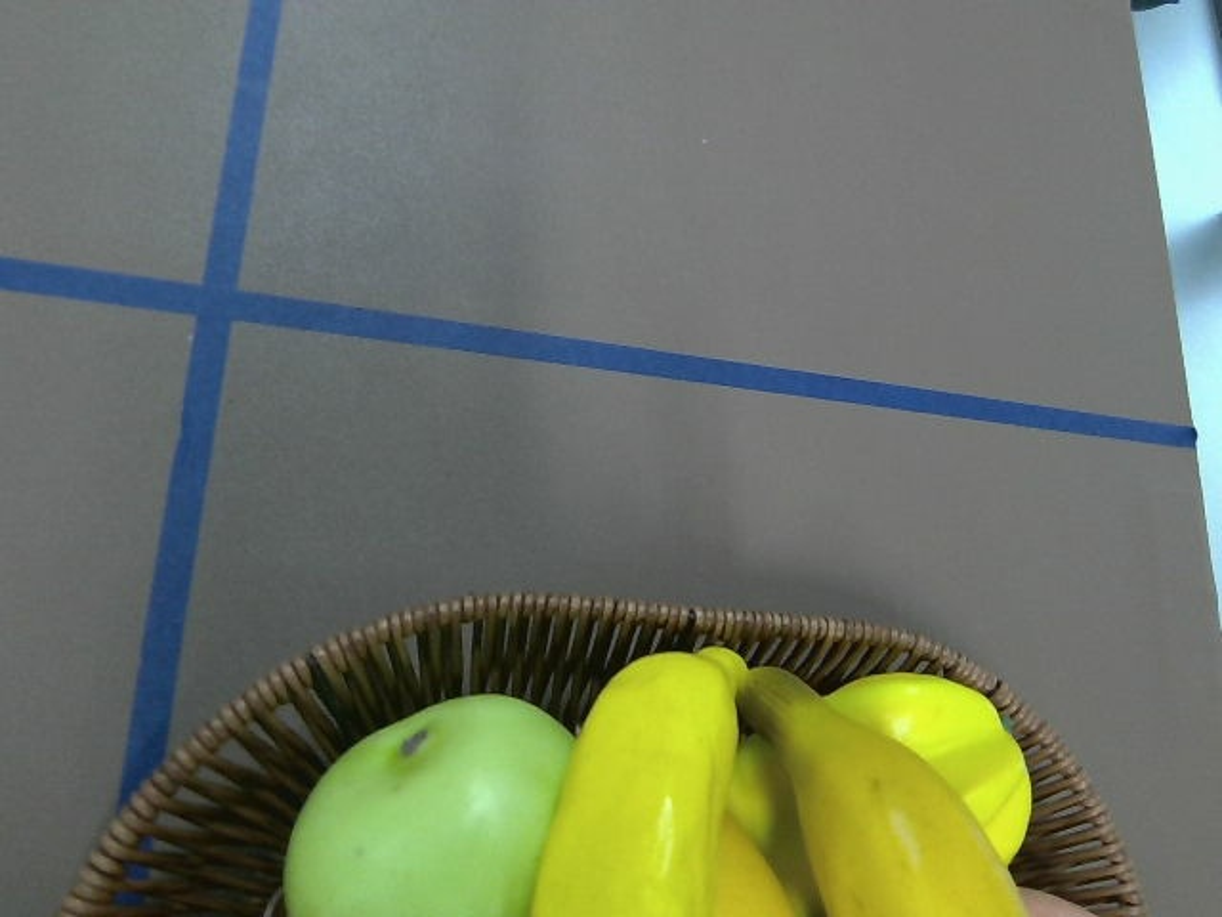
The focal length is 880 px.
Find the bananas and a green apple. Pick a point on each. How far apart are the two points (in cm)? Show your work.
Bananas: pixel (650, 784), depth ≈ 17.3 cm
Green apple: pixel (430, 803), depth ≈ 19.3 cm
Offset across the image ≈ 4.9 cm
Depth offset = 19.3 − 17.3 = 2.0 cm
Straight-line distance = √(offset across the image² + depth offset²) = √(4.9² + 2.0²) = 5.3 cm
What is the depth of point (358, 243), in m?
0.291
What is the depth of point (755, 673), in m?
0.226
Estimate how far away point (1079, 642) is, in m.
0.347
